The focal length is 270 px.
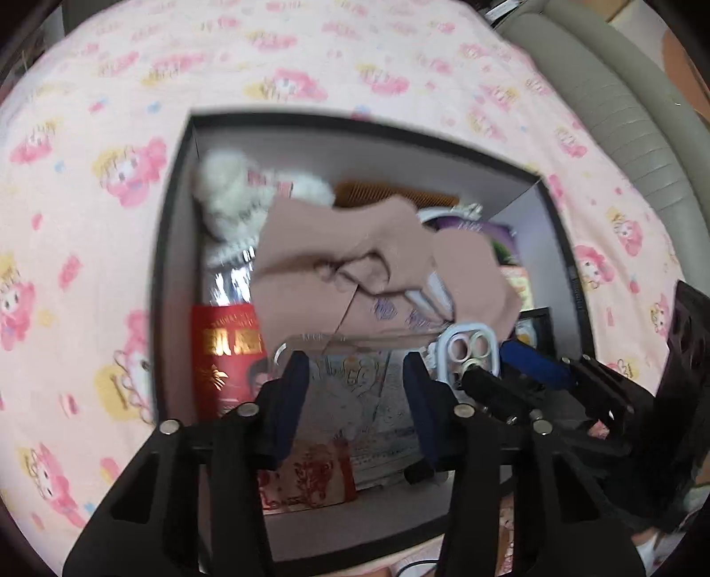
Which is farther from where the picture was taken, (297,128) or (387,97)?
(387,97)

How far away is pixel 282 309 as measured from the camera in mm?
157

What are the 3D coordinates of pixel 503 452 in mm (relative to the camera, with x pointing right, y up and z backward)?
(45, -48, -61)

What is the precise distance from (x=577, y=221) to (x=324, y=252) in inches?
18.32

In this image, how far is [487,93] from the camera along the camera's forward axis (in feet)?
1.338

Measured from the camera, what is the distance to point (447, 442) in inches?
2.63

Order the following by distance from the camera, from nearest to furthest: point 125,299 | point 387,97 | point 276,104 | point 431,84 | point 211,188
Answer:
point 211,188
point 125,299
point 276,104
point 387,97
point 431,84

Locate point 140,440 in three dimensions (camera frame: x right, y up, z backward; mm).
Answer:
(-159, -113, -134)

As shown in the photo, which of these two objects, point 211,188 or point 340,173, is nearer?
point 211,188

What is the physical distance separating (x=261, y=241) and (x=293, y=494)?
0.154m

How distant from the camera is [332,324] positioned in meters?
0.163

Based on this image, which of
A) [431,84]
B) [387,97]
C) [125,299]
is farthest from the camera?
[431,84]

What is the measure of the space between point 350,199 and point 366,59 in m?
0.345

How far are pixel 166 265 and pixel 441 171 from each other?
200mm

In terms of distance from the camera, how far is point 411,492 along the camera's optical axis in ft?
0.445

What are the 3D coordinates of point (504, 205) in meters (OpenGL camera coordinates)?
(0.162, 0.090, -0.248)

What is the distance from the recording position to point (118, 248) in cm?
16.5

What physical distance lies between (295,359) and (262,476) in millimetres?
89

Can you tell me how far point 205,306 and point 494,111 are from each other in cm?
56.6

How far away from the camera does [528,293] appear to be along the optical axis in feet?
0.758

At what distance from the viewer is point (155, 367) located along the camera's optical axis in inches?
3.14

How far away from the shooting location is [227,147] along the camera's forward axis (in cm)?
13.7

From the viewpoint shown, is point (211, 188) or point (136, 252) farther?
point (136, 252)
